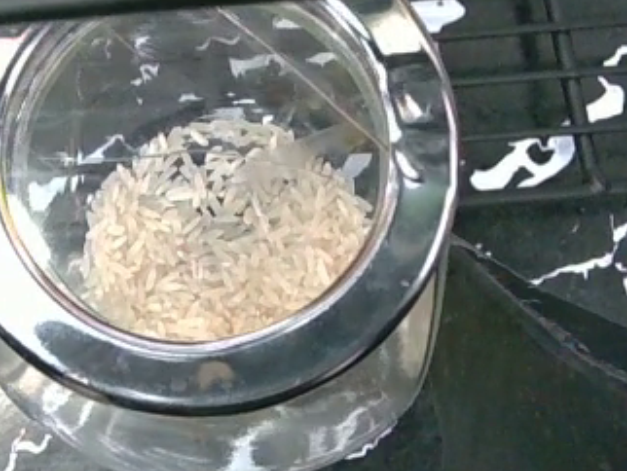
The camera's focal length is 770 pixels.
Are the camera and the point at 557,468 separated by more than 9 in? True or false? False.
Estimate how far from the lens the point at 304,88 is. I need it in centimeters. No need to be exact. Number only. 12
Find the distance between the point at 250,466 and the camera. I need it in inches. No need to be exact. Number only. 5
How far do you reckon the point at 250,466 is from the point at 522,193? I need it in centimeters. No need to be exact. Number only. 12
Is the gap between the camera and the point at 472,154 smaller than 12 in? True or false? True.
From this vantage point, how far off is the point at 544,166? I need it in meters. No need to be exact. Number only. 0.22
